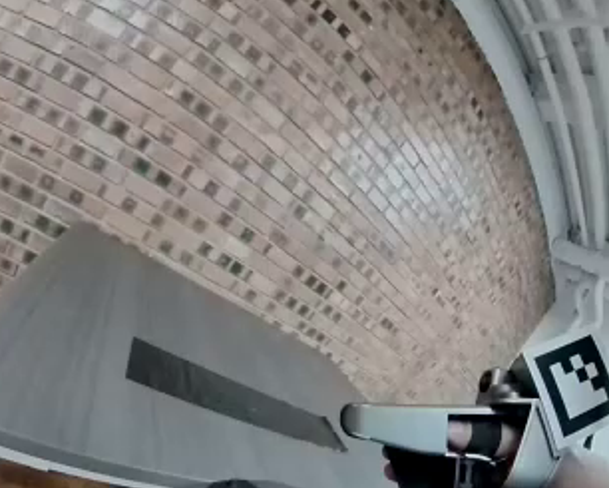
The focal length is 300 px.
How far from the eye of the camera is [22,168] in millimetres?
643

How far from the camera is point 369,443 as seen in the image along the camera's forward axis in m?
0.672

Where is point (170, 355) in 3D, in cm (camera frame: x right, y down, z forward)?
(-21.9, 17.9, 43.4)

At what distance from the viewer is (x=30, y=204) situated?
672mm

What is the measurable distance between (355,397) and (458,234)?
1.018 meters

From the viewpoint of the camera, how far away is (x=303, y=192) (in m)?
1.090

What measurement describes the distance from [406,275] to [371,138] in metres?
0.653

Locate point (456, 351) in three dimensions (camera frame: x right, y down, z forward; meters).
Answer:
(1.065, 0.675, 1.922)

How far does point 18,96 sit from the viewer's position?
60.0 centimetres

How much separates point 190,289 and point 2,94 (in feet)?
2.653

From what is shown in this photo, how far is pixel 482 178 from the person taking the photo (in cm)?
153.2

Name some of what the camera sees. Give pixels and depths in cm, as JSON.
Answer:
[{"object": "red brick wall", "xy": [196, 80], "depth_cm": 83.8}]

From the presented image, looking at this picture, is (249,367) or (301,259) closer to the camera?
(249,367)

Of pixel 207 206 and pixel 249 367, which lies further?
pixel 207 206

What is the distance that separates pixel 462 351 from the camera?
1.963m

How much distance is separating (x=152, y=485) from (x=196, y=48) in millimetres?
1035

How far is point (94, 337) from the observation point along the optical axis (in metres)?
0.336

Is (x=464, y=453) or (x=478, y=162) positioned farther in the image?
(x=478, y=162)
